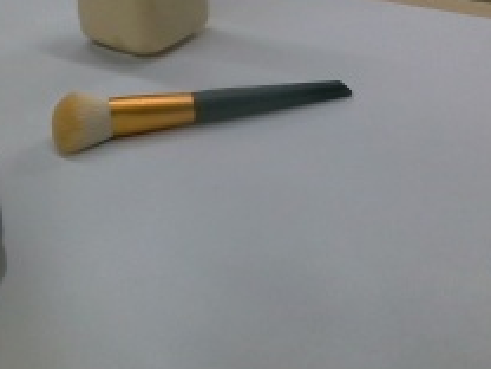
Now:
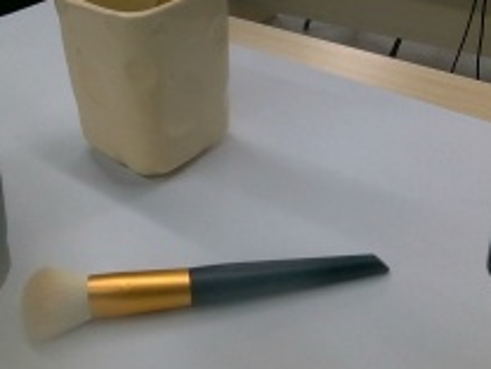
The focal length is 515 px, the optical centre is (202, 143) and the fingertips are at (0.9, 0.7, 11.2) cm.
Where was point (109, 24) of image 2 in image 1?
out of view
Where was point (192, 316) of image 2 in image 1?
[195, 131]
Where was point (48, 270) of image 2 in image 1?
[74, 94]
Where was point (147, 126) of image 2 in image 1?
[142, 2]
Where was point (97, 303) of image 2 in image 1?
[118, 119]
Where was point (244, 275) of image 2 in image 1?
[237, 95]
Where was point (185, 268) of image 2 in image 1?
[188, 92]
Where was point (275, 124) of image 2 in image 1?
[249, 19]
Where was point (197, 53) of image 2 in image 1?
out of view
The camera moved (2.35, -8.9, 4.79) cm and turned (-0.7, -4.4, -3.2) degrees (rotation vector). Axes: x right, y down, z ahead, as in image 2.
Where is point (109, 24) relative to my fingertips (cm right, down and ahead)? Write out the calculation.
Same point in image 1: out of view, so can't triangulate
Depth ~ 26.1 cm
Right of the camera = (x - centre x) * depth / focal length = (109 - 202) * 26.1 / 515 = -4.7 cm
Down from the camera = (y - centre y) * depth / focal length = (24 - 143) * 26.1 / 515 = -6.0 cm
Offset = (right, down, depth) - fingertips = (-4.7, -6.0, 26.1) - (0.9, 0.7, 11.2) = (-5.6, -6.7, 14.9) cm
If I closed now, would that point be between the fingertips? no
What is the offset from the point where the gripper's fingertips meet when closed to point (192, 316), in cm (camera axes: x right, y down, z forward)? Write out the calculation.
Same point in image 1: (195, 131)
Lens distortion: small
With the camera's turn undone = (195, 131) rotated by (0.7, 4.4, 3.2) degrees = (235, 125)
Disparity in y = 125 - 316 = -191 px
Pixels from centre = 125 - 143 = -18 px
Depth = (focal length * move down - pixels from centre * move ahead) / disparity = (515 * (-8.9) - (-18) * 4.79) / (-191) = (-4583.5 - (-86.22)) / (-191) = -4497.28 / (-191) = 23.5 cm
Right of the camera = (x - centre x) * depth / focal length = (192 - 202) * 23.5 / 515 = -0.5 cm
Down from the camera = (y - centre y) * depth / focal length = (316 - 143) * 23.5 / 515 = 7.9 cm
Offset = (right, down, depth) - fingertips = (-0.5, 7.9, 23.5) - (0.9, 0.7, 11.2) = (-1.4, 7.2, 12.3) cm
If I closed now, would that point be between the fingertips? no
